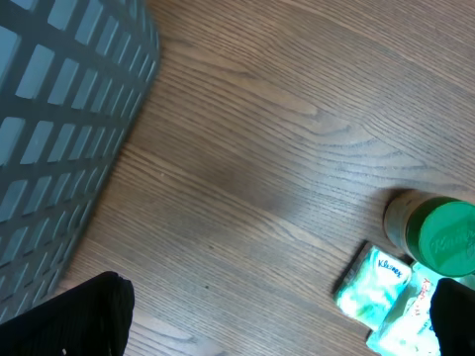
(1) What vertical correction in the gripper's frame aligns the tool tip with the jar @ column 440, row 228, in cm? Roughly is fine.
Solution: Down: 8 cm.
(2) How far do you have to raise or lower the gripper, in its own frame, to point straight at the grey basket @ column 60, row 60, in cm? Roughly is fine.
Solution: Up: 5 cm.
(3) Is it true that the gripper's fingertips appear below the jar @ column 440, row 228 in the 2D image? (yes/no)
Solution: Yes.
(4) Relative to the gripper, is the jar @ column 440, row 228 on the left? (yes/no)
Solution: No.
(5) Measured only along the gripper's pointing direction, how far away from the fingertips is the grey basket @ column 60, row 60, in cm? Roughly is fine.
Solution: 10 cm.
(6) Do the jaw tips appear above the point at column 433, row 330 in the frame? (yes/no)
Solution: Yes.
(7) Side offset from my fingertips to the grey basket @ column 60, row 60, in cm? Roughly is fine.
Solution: Left: 11 cm.
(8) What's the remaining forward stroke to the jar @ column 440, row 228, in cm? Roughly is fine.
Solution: 15 cm.
